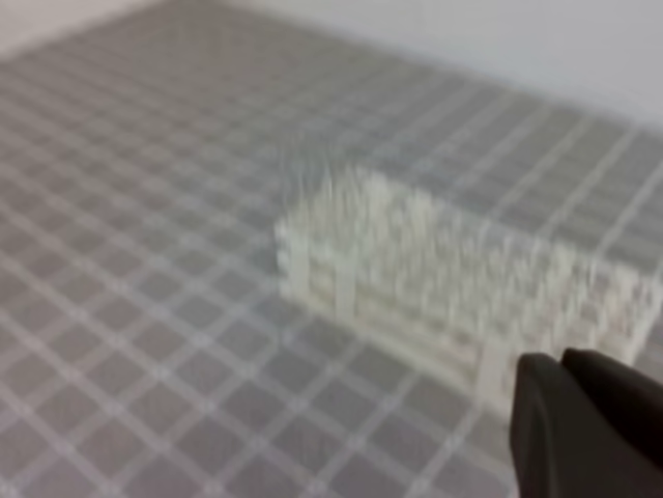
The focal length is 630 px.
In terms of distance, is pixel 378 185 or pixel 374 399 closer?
pixel 374 399

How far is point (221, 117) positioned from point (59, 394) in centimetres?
37.5

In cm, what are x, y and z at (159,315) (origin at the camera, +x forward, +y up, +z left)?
(47.7, -3.7, 12.2)

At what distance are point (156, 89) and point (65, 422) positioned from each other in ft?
1.502

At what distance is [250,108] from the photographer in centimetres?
71.2

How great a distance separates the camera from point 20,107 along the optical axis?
71.5 cm

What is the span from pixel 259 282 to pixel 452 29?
0.468m

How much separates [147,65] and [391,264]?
0.514m

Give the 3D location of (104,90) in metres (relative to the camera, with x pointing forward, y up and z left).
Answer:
(0.745, 0.206, 0.253)

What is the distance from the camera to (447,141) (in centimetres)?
65.5

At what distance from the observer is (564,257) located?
427 mm

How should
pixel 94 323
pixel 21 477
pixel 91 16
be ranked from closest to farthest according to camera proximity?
pixel 21 477
pixel 94 323
pixel 91 16

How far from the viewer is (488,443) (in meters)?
0.396

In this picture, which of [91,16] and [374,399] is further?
[91,16]

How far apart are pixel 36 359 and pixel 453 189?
38.2cm

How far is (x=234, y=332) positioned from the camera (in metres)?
0.464

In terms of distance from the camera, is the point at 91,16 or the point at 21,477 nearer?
the point at 21,477

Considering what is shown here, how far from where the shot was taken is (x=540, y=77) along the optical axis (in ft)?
2.437

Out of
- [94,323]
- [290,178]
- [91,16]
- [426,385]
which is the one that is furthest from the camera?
[91,16]

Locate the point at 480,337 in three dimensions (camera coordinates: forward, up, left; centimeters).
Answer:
(39.2, -4.4, -9.9)

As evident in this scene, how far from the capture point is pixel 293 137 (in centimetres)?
66.5

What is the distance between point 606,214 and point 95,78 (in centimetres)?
59.2

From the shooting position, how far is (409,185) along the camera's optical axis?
1.967ft
